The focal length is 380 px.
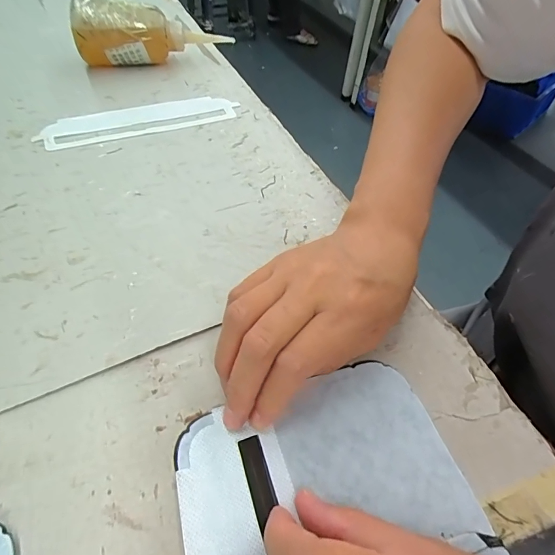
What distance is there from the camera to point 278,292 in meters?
0.20

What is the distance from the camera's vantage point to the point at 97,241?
0.27 m

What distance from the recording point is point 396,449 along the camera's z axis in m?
0.19

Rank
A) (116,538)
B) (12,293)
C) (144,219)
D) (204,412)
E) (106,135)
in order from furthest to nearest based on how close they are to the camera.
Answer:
(106,135) > (144,219) > (12,293) > (204,412) > (116,538)

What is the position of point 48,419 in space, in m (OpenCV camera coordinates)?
(-0.118, 0.073, 0.197)

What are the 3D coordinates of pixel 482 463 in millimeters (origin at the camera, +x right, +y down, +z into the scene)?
(103, 94, 193)

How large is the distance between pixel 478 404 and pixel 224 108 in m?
0.34

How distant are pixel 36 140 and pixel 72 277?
0.574 ft

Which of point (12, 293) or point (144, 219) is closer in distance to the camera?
point (12, 293)

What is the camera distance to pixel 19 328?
0.23m

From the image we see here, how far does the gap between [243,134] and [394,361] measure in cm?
25.6

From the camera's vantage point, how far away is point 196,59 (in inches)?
17.90

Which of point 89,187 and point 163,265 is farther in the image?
point 89,187

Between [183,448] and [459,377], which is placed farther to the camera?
[459,377]

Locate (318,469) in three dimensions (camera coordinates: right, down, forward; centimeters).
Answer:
(2.0, 9.4, 18.9)

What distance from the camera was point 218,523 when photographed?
0.562ft

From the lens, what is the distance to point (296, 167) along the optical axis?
13.22 inches

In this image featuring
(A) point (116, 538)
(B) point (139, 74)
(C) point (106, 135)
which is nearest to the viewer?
(A) point (116, 538)

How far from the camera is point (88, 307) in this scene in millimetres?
239

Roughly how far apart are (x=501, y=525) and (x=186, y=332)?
18.5cm

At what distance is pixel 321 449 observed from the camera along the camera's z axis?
0.637ft

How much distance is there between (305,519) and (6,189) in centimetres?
31.9

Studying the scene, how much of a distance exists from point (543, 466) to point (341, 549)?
128mm
